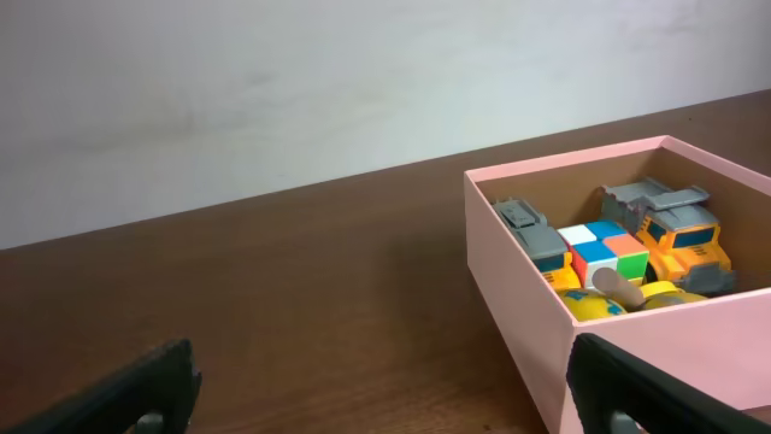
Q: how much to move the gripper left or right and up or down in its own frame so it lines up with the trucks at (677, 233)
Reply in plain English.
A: Shift 21.6 centimeters right and 6.5 centimeters down.
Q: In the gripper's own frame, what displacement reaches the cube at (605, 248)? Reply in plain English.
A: You'd move 17.2 centimeters right, 8.4 centimeters down and 19.3 centimeters forward.
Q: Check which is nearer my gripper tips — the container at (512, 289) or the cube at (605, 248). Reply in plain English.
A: The container is the closer one.
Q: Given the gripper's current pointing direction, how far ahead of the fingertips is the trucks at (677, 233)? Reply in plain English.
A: 18.3 centimeters more.
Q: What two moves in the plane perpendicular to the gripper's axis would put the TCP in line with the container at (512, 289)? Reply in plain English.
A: Move 8.5 centimeters right and 8.6 centimeters down.
